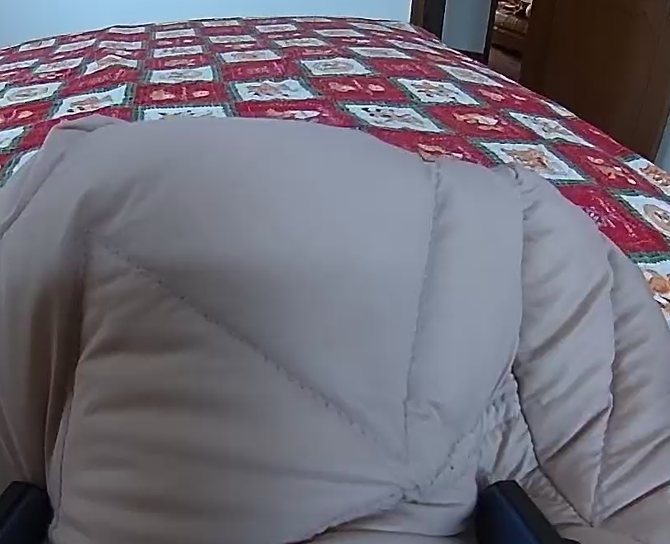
Query: Guess how far the spot at 194,231 is from the lens. Answer in centimetres. Answer in a sentence.
Result: Seen from the camera, the spot at 194,231 lies at a depth of 10.1 cm.
Query: depth from camera for the spot at 174,88
Answer in centimetres. Answer in a sentence.
Result: The image puts the spot at 174,88 at a depth of 51.9 cm.
Query: what depth is the spot at 13,502 at
Answer in centimetres. Answer in a sentence.
Result: The distance between the lens and the spot at 13,502 is 7.9 cm.
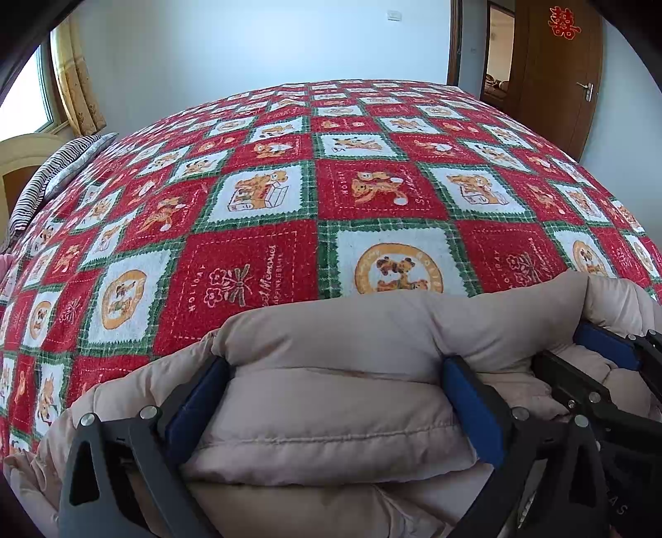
Query: Guess how far the spot at 319,175 is from the lens. Answer in centimetres. Answer in a sentence.
Result: Seen from the camera, the spot at 319,175 lies at a depth of 20.1 cm.
Query: depth from camera for the spot at 186,344
Answer in centimetres. Answer in a sentence.
Result: The image puts the spot at 186,344 at a depth of 11.5 cm.
Query: what depth is the spot at 511,183 at
Answer in centimetres. Answer in a sentence.
Result: The distance between the lens and the spot at 511,183 is 20.6 cm.
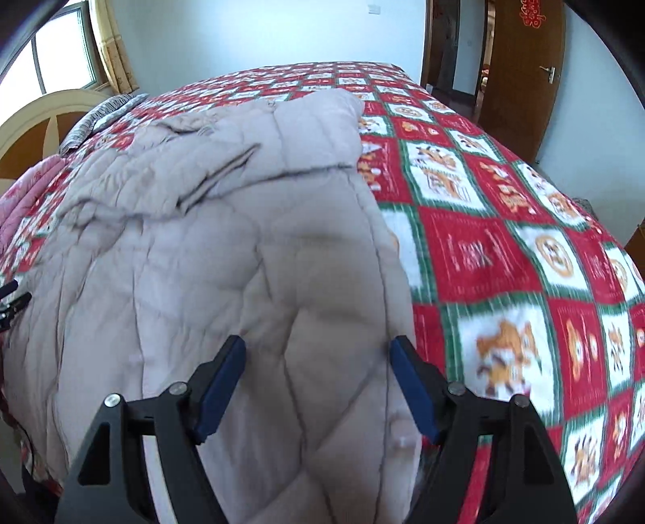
Query: Guess how far the spot at 283,179 is from the lens. Answer in centimetres. Answer in a sentence.
Result: Seen from the camera, the spot at 283,179 lies at a depth of 20.3 cm.
Query: depth from camera for the spot at 418,254
Answer in centimetres. Answer in a sentence.
Result: The image puts the spot at 418,254 at a depth of 17.8 cm.
Query: what depth is the spot at 527,257 at
Answer in centimetres. Answer in a sentence.
Result: The distance between the lens and the spot at 527,257 is 15.3 cm.
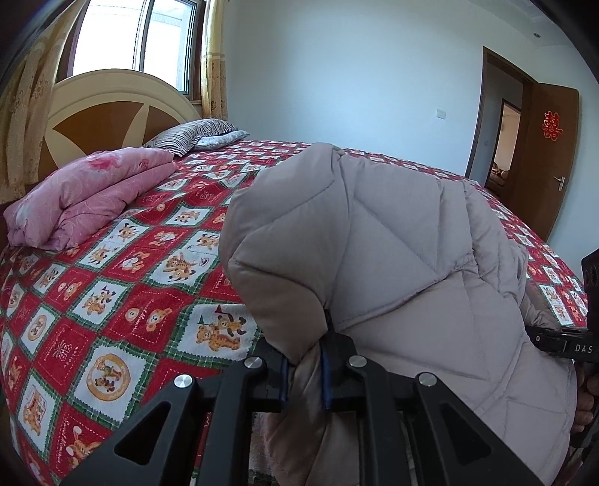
Query: Guess how far the spot at 114,187 is from the lens. Answer in centimetres. Answer in a sentence.
Result: Seen from the camera, the spot at 114,187 lies at a depth of 40.6 cm.
Query: depth from camera for the spot at 126,381
Answer in centimetres. Answer in a sentence.
Result: The image puts the spot at 126,381 at a depth of 14.4 cm.
Query: what depth is the spot at 269,114 at
Answer in centimetres. Answer in a sentence.
Result: The distance between the lens and the spot at 269,114 is 193.0 cm.
